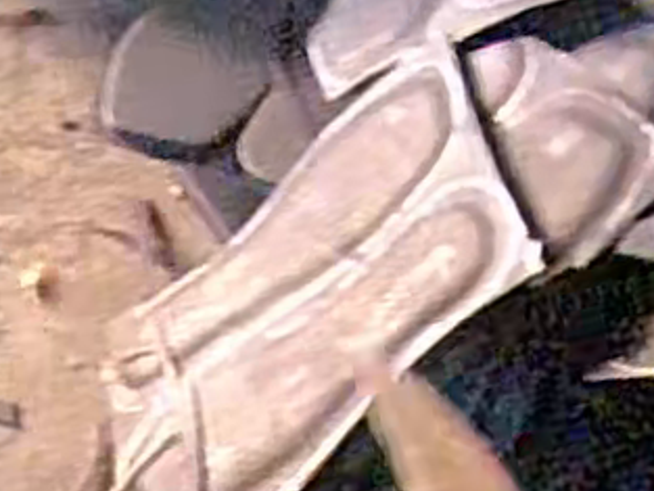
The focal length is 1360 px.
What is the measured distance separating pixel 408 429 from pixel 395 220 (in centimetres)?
10.2

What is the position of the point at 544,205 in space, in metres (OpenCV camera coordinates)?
(0.097, -0.018, 0.627)

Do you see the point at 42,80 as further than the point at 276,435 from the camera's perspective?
Yes

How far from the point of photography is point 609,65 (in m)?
0.67

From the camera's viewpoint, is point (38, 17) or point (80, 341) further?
point (38, 17)

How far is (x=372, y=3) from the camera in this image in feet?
2.54

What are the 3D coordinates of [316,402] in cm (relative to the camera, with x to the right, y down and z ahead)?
(-0.5, 7.5, 65.1)

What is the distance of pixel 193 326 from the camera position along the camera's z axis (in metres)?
0.73

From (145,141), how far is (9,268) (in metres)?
0.12

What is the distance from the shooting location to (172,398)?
71.5cm

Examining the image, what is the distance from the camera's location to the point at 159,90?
0.78 meters

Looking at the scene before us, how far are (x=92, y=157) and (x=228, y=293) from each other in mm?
174

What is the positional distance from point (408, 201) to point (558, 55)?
0.339 feet

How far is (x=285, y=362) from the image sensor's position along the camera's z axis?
0.67m

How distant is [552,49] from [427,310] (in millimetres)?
151

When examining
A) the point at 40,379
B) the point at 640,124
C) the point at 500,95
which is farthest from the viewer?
the point at 40,379

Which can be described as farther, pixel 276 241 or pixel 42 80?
pixel 42 80

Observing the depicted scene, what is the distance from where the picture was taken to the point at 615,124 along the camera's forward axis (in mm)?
623

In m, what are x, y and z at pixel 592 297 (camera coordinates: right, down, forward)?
(0.115, 0.023, 0.609)

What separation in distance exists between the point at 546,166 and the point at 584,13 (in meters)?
0.09

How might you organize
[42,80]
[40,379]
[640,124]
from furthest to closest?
1. [42,80]
2. [40,379]
3. [640,124]

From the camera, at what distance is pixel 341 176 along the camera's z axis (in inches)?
27.73

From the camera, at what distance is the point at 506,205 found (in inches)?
24.21
